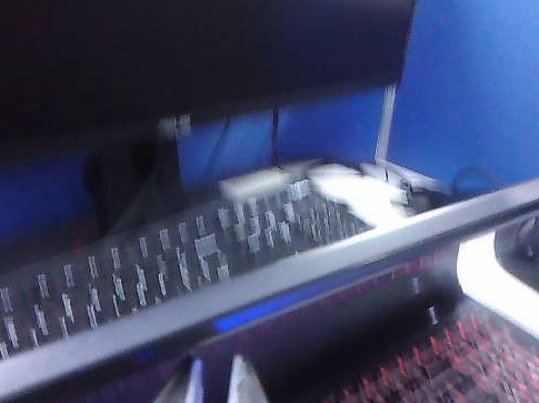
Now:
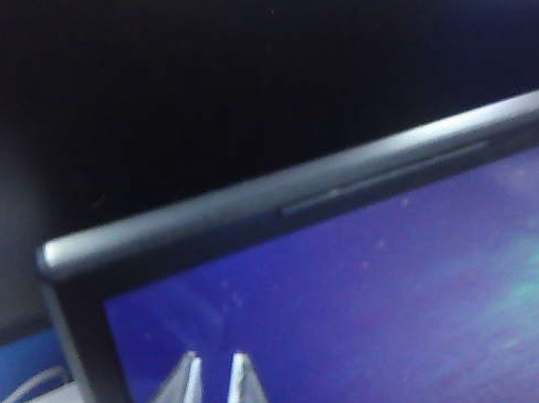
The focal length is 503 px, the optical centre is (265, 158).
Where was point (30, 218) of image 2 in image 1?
out of view
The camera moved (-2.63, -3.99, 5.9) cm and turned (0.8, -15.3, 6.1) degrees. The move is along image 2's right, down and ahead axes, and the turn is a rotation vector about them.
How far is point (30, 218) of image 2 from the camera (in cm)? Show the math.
In image 1: out of view, so can't triangulate
Estimated depth ~ 24.6 cm
